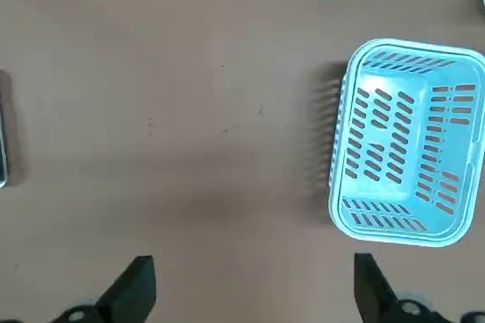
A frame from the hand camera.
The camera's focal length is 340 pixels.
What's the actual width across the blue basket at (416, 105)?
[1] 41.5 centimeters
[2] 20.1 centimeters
2
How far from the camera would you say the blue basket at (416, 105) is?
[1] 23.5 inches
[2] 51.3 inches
1
